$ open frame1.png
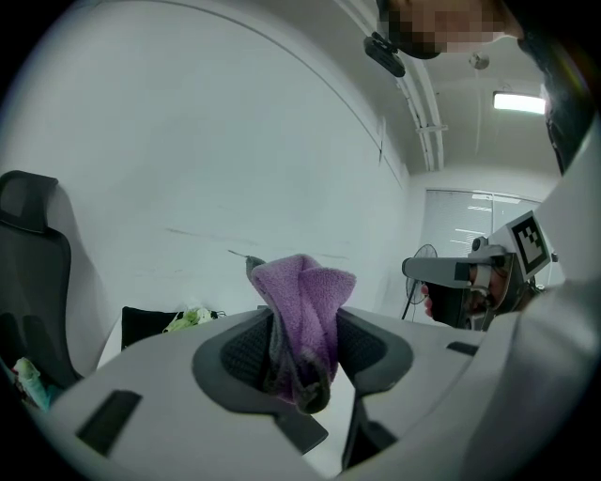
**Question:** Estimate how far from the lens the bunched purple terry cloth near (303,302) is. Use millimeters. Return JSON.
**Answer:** {"estimate_mm": 94}

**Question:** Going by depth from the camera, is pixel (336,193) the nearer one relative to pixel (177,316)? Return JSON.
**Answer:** {"estimate": false}

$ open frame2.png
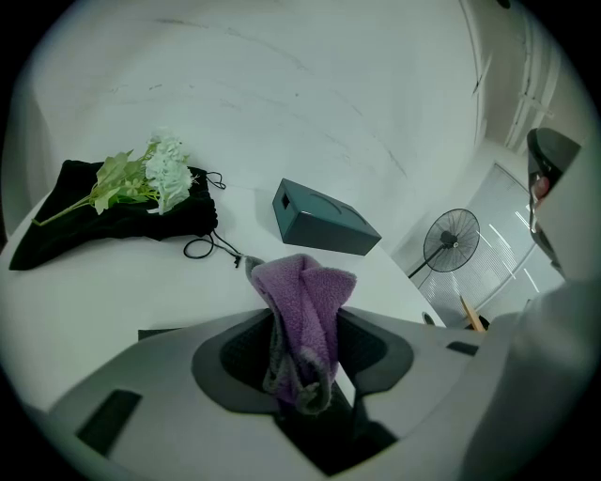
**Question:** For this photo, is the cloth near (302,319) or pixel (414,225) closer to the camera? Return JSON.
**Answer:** {"estimate": "cloth near (302,319)"}

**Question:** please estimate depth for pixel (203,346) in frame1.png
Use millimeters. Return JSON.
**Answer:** {"estimate_mm": 52}

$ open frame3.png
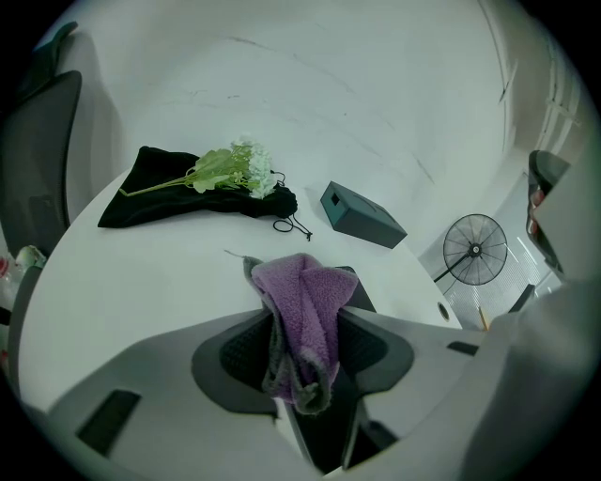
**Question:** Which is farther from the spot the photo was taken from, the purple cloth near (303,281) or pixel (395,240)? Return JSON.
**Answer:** {"estimate": "pixel (395,240)"}

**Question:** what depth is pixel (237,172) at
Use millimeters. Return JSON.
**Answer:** {"estimate_mm": 207}

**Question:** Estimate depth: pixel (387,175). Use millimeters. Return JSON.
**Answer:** {"estimate_mm": 485}

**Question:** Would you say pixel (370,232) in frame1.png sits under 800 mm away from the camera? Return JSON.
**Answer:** {"estimate": false}

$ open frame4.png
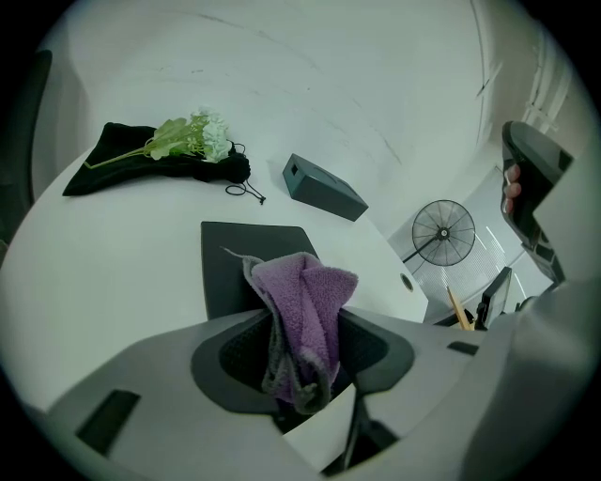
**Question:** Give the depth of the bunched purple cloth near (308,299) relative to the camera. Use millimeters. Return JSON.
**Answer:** {"estimate_mm": 100}

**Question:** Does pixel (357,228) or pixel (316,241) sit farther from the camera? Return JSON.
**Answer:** {"estimate": "pixel (357,228)"}

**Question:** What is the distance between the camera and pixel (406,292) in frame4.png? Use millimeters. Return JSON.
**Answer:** {"estimate_mm": 328}

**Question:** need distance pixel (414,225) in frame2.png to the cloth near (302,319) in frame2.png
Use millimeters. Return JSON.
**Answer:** {"estimate_mm": 1810}

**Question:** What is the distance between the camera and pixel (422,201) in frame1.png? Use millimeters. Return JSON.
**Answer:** {"estimate_mm": 1812}

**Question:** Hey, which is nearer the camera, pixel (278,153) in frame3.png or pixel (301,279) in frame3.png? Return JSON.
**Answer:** {"estimate": "pixel (301,279) in frame3.png"}

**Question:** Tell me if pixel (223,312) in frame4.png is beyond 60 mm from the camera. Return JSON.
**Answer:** {"estimate": true}

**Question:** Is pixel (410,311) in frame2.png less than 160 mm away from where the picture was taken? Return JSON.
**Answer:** {"estimate": false}

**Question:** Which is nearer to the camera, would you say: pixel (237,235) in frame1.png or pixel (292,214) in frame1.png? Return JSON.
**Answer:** {"estimate": "pixel (237,235) in frame1.png"}

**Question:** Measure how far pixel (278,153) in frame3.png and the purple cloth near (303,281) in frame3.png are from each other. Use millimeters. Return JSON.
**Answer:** {"estimate_mm": 357}

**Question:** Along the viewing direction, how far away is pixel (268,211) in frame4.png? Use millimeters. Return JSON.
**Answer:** {"estimate_mm": 246}

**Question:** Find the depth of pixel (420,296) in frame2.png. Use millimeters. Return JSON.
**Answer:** {"estimate_mm": 352}

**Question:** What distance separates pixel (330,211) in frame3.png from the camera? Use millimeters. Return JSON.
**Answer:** {"estimate_mm": 357}

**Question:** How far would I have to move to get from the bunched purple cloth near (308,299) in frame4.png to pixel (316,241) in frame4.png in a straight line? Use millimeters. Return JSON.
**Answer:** {"estimate_mm": 168}

